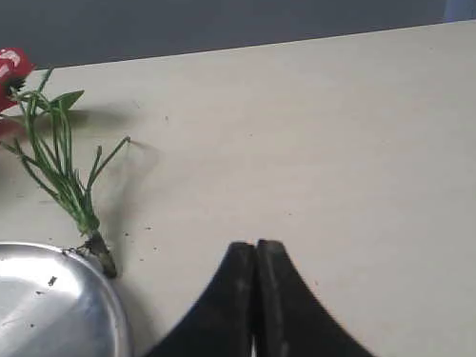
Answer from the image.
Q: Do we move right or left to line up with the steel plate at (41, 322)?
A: left
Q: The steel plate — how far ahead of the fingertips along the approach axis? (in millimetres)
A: 160
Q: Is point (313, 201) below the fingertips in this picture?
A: no
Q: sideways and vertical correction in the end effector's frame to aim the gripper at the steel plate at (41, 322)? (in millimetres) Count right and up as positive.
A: -144, -147
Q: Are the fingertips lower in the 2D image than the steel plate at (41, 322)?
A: no
